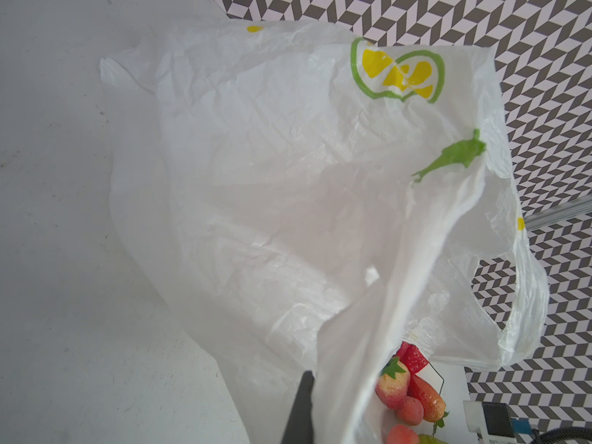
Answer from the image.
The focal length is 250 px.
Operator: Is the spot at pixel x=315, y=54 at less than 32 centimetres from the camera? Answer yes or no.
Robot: Yes.
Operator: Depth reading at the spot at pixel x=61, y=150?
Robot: Approximately 17.7 centimetres.
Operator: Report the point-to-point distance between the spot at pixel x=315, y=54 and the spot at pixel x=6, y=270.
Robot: Approximately 21.7 centimetres.
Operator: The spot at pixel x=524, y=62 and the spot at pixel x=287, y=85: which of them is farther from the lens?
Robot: The spot at pixel x=524, y=62.
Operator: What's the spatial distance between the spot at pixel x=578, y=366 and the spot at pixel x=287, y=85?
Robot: Approximately 93.1 centimetres.
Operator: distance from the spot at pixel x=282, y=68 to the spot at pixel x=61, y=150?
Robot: Approximately 17.2 centimetres.
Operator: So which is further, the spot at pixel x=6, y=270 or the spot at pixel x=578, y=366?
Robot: The spot at pixel x=578, y=366.
